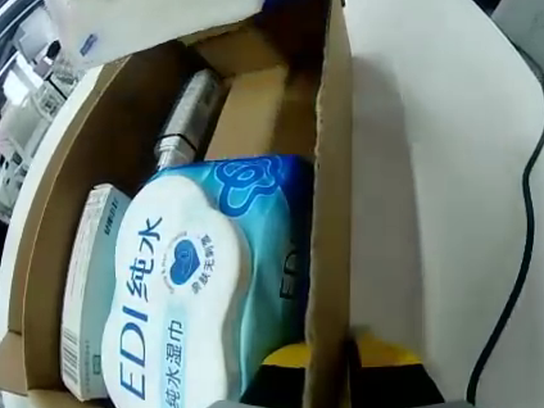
[INFO] the white table at pixel column 438, row 163 distance from lens: 132 mm
[INFO] nearest to cam (pixel column 139, row 135|pixel column 276, row 67): pixel column 139, row 135
[INFO] the metal bottle at pixel column 184, row 119 z-depth: 192 mm
[INFO] distance camera to pixel column 277, row 200: 99 mm
